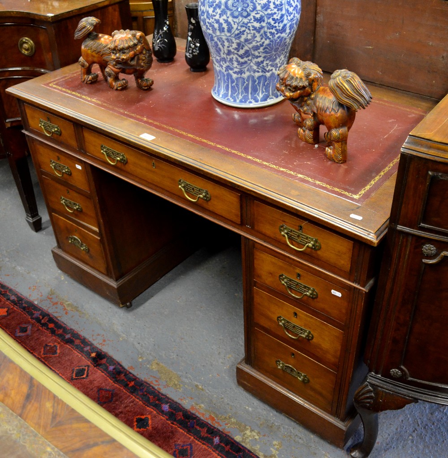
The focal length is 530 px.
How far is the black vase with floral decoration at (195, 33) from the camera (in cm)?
185.8
